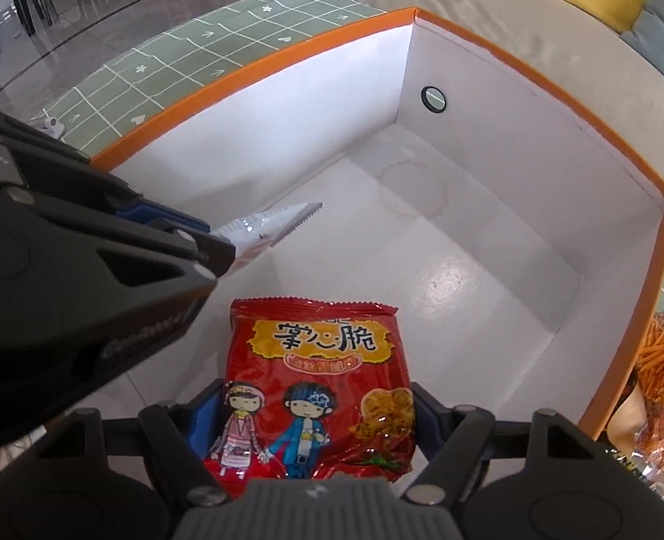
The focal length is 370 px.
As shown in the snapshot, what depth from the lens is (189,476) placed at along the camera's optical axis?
0.187ft

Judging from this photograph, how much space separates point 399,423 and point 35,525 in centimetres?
10.7

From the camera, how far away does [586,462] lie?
5.6 cm

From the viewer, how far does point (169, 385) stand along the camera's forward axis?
0.657ft

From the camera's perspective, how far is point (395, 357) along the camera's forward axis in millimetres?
141

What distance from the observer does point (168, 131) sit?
156 mm

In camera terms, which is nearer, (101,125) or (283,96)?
(283,96)

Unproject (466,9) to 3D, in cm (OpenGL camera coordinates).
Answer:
(21.3, 41.0, -45.2)

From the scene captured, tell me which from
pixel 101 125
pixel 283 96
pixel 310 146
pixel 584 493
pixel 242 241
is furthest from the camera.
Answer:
pixel 101 125

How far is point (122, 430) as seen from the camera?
74mm

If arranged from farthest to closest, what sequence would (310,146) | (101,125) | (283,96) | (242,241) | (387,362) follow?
(101,125)
(310,146)
(283,96)
(242,241)
(387,362)

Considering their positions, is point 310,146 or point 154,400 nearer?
point 154,400

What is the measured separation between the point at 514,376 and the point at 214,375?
18.4cm

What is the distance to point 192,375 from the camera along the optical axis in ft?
0.66

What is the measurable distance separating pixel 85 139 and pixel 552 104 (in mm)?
404

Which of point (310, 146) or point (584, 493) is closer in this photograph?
point (584, 493)

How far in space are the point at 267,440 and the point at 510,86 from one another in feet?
0.79

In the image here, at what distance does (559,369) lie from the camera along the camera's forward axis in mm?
167

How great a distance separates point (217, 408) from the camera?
0.366 feet

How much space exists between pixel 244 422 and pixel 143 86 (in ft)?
1.28

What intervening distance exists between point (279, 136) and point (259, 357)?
0.14 meters

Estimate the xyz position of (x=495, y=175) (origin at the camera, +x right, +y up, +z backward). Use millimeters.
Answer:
(124, 74, -260)

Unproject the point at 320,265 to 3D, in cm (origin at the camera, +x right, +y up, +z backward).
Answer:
(-0.7, 0.3, -24.4)
